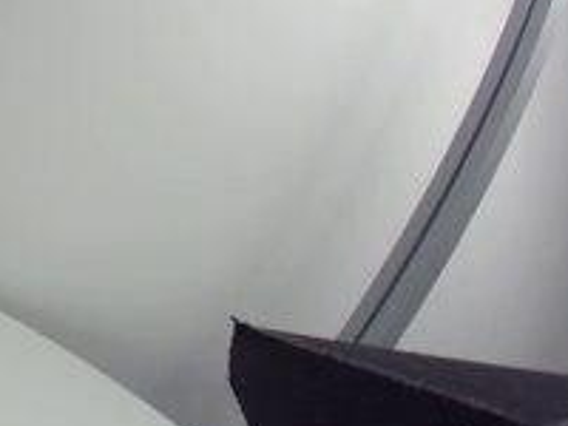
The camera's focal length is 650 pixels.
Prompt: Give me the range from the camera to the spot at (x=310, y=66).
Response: 90.4 centimetres

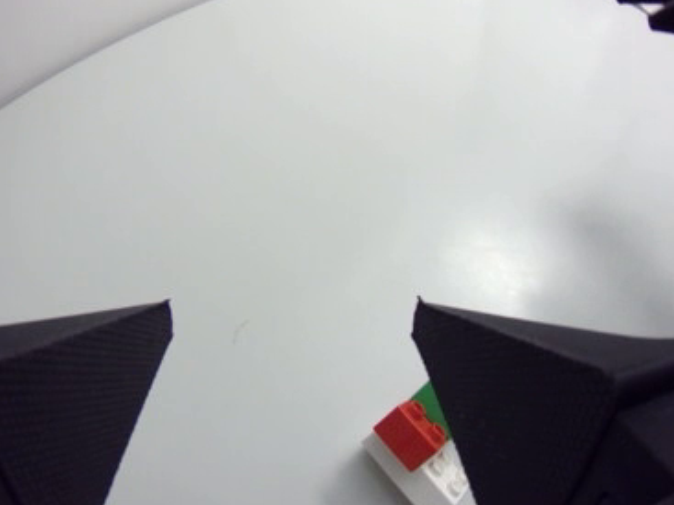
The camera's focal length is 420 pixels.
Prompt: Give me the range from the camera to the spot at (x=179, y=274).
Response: 30.9 centimetres

